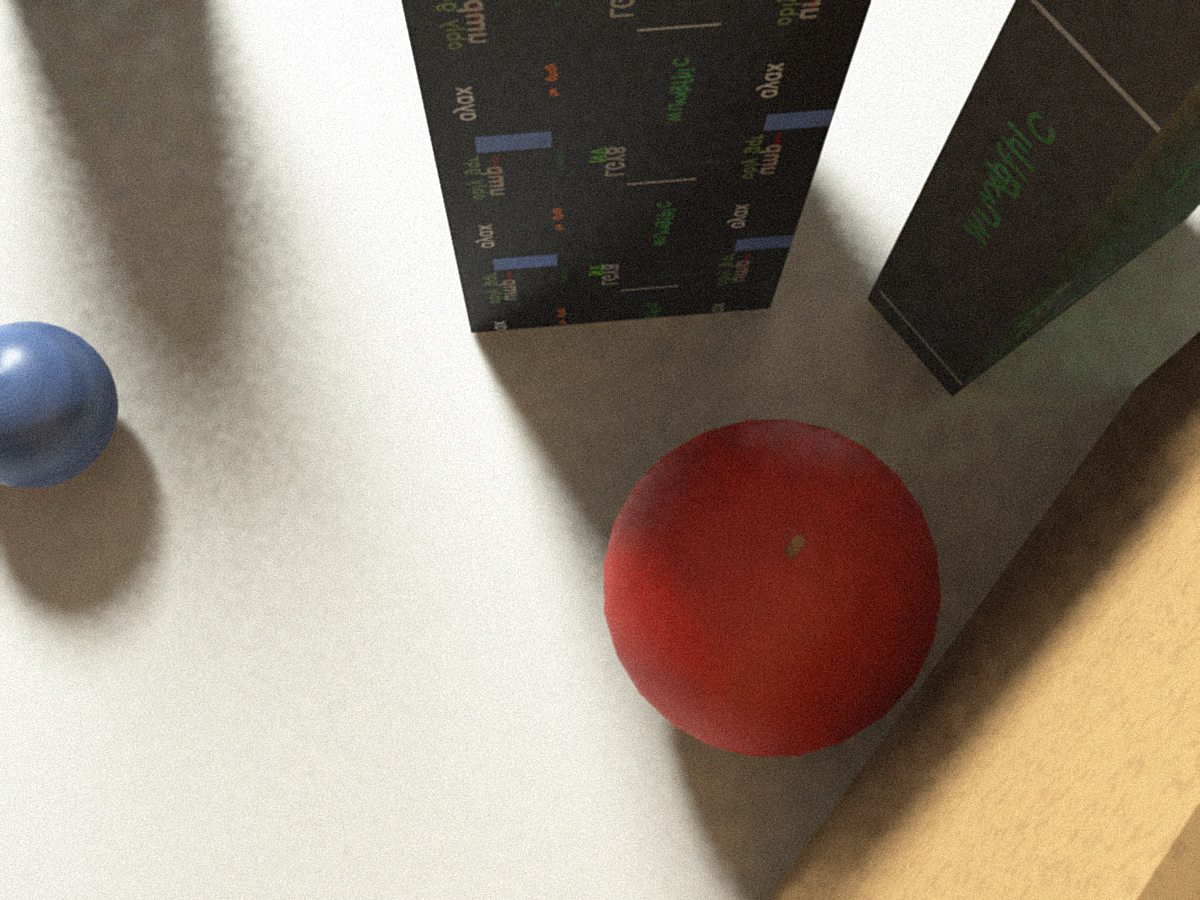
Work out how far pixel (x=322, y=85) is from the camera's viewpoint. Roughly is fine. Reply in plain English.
It's about 39 cm away.

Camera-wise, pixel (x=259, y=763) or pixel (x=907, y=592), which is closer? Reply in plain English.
Pixel (x=907, y=592), it seems.

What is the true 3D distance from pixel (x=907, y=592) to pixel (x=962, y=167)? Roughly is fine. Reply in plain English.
9 cm

